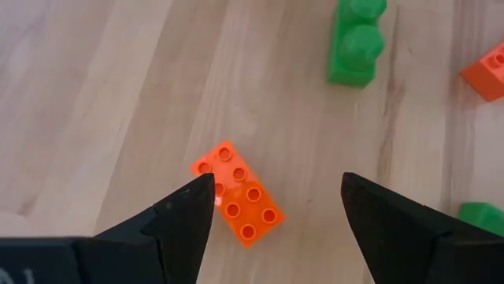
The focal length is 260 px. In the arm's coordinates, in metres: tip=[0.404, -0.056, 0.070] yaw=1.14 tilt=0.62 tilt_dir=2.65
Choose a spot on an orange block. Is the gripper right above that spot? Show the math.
Orange block: pixel (237, 193)
Going straight down, the gripper lands at: (267, 197)
Offset right in the image ≈ -0.018 m
Offset up in the image ≈ 0.003 m
Image right, in the arm's axes = (cos(yaw), sin(yaw)) = (cos(1.14), sin(1.14)) = (0.418, 0.909)
Image up, in the arm's axes = (-sin(yaw), cos(yaw)) = (-0.909, 0.418)
Move = offset right × image right + offset up × image up = -0.018 × (0.418, 0.909) + 0.003 × (-0.909, 0.418) = (-0.010, -0.015) m
Goal = tip + move = (0.404, -0.056) + (-0.010, -0.015) = (0.394, -0.071) m
Distance to move = √((-0.010)² + (-0.015)²) = 0.018 m
Lined up (within 0.02 m)? 0.018 < 0.02, so yes
